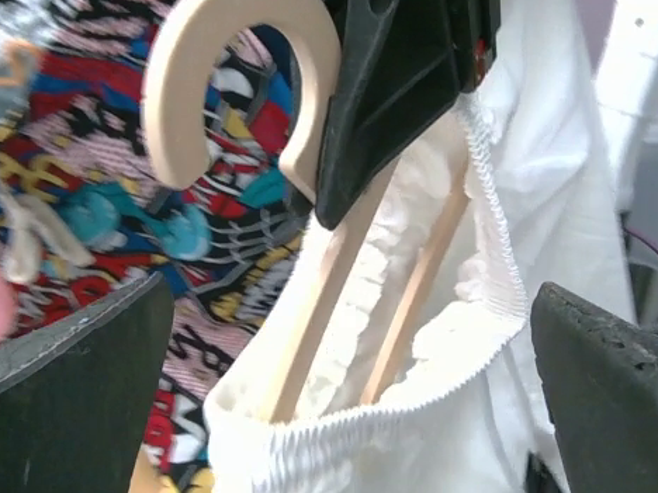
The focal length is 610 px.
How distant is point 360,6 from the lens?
19.5 cm

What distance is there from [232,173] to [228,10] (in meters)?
0.29

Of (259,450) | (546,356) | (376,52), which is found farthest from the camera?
(259,450)

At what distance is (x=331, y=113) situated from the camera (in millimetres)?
208

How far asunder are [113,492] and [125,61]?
33.0 cm

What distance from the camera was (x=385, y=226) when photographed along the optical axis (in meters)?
0.29

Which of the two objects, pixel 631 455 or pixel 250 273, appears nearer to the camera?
pixel 631 455

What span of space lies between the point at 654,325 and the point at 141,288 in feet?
1.95

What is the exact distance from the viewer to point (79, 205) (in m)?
0.51

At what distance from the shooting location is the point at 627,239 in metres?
0.66

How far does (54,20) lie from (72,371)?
0.37 m

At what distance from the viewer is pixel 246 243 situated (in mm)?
495

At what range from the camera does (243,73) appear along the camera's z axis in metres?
0.40

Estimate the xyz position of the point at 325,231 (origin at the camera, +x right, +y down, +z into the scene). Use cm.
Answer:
(-0.1, -0.6, 23.9)

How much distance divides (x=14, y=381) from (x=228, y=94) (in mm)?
347

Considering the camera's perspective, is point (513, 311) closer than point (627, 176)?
Yes

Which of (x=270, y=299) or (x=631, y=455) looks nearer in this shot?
(x=631, y=455)

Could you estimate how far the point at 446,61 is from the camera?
22.5cm

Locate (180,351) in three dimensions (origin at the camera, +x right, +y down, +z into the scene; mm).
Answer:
(-143, 102, 602)

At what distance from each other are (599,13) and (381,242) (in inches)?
22.69

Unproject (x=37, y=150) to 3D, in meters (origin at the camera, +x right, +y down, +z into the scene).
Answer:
(-0.212, -0.070, 0.447)

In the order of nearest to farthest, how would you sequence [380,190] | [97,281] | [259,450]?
[259,450]
[380,190]
[97,281]

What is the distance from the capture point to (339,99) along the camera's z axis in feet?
0.67
